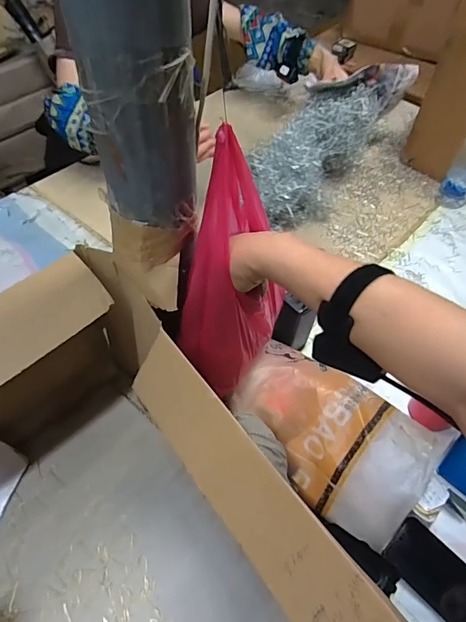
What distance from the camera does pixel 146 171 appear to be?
14.07 inches

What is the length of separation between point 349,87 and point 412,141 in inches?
9.31

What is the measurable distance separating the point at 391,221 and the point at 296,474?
0.69 metres

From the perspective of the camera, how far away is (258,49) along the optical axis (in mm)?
1173

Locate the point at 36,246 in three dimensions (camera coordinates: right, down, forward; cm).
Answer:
(-42.2, -13.3, 88.0)

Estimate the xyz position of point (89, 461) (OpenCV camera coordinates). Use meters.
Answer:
(-0.217, 0.228, 0.582)

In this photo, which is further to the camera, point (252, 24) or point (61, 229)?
point (252, 24)

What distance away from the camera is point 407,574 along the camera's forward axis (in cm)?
50.4

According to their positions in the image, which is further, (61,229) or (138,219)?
(61,229)

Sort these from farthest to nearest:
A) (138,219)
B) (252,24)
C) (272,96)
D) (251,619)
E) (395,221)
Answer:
(272,96), (252,24), (395,221), (251,619), (138,219)

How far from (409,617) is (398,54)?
1700 millimetres

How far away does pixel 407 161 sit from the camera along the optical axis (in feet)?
3.76

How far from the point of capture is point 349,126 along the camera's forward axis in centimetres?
97.6

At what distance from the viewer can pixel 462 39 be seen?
0.93 metres

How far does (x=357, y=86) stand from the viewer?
1011mm

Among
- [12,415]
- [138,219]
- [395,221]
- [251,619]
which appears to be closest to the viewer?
[138,219]

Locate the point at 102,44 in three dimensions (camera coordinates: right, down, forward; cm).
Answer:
(-8.5, -17.1, 28.6)

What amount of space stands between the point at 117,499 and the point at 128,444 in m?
0.08

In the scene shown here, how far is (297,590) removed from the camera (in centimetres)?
32.0

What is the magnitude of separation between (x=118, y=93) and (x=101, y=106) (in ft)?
0.07

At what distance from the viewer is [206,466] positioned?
38.8cm

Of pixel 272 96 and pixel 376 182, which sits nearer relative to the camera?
pixel 376 182

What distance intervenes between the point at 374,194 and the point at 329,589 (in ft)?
3.08
